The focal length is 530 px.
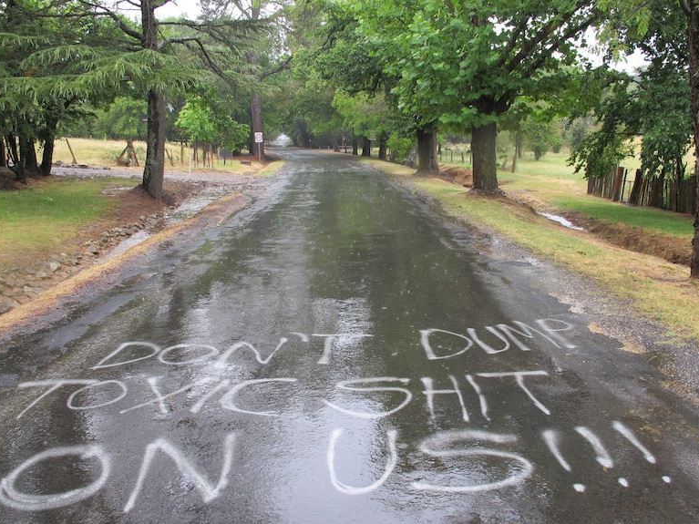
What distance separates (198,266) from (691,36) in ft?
26.1

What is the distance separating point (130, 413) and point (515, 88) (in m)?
14.7

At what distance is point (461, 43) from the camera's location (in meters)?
14.3

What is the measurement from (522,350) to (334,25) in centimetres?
2505

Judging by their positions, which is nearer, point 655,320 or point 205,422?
point 205,422

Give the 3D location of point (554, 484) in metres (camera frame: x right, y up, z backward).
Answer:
(1.19, -1.29, -3.08)

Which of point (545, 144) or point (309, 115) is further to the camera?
point (309, 115)

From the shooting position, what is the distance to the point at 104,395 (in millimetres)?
4238

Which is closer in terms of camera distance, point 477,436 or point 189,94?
point 477,436

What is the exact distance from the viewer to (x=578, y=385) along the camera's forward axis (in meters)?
4.28

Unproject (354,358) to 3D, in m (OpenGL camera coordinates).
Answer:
(0.05, -0.88, -4.84)

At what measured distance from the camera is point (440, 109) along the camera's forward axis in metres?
16.6

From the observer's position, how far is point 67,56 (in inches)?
486

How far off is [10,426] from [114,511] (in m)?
1.44

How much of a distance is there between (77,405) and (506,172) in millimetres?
33765

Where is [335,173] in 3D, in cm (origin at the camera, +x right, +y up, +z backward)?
(-71, 465, -2805)

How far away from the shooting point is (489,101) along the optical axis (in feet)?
55.8

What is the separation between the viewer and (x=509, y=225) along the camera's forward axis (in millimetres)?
12122

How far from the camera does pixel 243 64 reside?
17.7 metres

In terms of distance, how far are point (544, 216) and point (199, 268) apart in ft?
45.0

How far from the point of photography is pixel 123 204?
15014 millimetres

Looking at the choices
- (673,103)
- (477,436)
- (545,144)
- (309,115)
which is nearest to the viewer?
(477,436)

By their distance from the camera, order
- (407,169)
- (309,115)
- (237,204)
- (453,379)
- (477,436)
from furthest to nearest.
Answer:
1. (309,115)
2. (407,169)
3. (237,204)
4. (453,379)
5. (477,436)
